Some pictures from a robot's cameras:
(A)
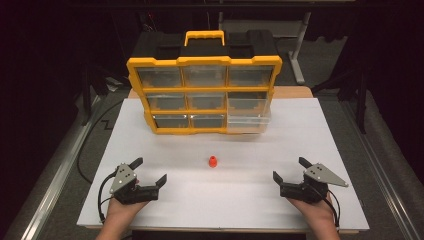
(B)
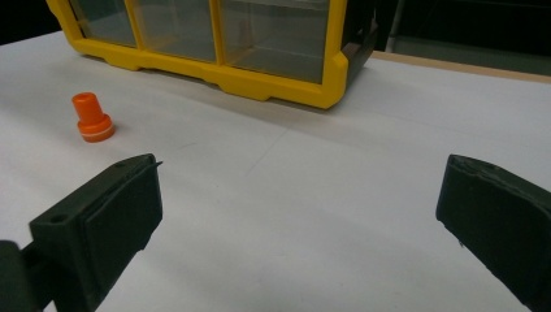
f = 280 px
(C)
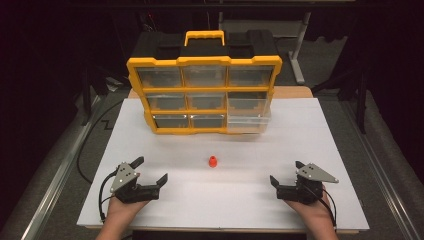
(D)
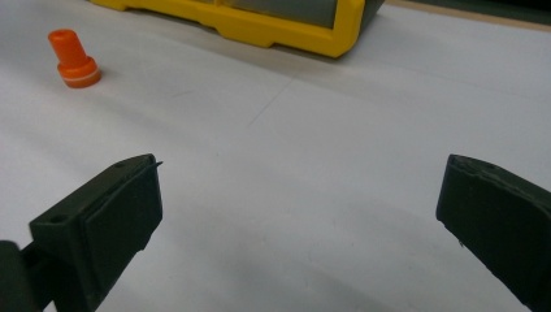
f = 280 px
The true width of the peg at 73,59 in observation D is 2.4 centimetres.
